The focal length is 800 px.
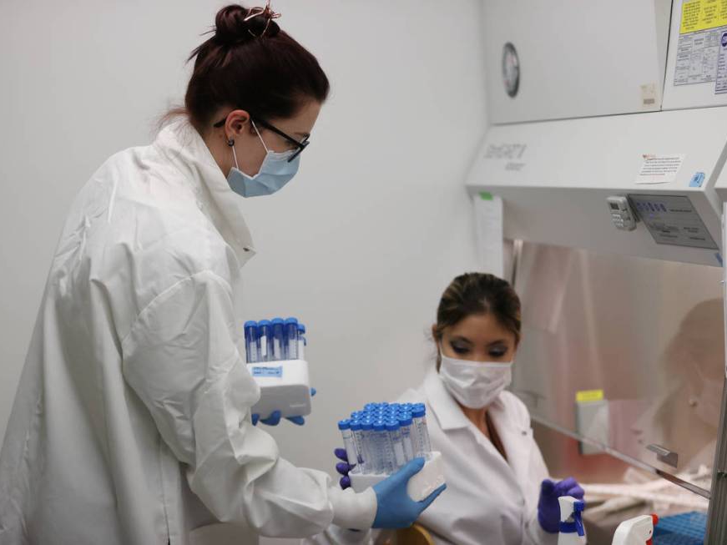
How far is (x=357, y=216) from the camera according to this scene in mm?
2471

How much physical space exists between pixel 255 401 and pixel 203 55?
0.64 m

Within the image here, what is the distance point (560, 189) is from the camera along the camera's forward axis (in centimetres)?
205

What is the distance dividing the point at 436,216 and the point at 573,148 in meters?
0.62

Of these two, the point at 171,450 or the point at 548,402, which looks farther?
the point at 548,402

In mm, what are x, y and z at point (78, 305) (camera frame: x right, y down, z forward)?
(-479, 55, 1350)

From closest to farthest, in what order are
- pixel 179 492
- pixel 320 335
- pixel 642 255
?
pixel 179 492
pixel 642 255
pixel 320 335

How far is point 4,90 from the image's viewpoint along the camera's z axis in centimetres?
206

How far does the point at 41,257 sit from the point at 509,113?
1.42m

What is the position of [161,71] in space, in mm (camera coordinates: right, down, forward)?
(-557, -555, 2208)

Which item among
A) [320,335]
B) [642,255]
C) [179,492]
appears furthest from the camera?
[320,335]

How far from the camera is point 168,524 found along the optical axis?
1360 millimetres

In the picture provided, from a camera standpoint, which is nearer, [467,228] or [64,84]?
[64,84]

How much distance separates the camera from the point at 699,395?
6.59 ft

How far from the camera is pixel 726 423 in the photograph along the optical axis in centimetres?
171

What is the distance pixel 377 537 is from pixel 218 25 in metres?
1.28

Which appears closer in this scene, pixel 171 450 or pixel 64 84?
pixel 171 450

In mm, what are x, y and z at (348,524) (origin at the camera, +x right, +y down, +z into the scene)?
(-28, 476, 1505)

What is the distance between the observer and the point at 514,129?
7.93 ft

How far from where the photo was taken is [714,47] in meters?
1.61

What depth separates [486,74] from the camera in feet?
8.44

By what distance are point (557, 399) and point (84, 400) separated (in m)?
1.63

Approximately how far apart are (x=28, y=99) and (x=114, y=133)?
23cm
